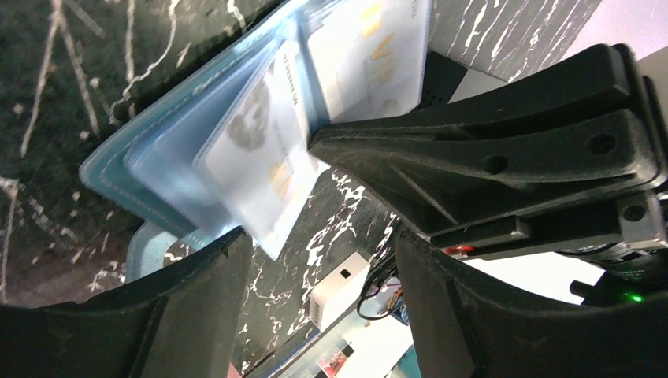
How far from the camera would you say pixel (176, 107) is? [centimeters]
~10.0 centimeters
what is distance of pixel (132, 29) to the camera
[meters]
~0.086 meters
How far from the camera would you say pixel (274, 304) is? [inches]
~11.8 inches
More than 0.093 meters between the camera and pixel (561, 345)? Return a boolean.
false
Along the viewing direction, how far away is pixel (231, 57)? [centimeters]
~10.4 centimeters
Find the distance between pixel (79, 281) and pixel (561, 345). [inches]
~5.8 inches
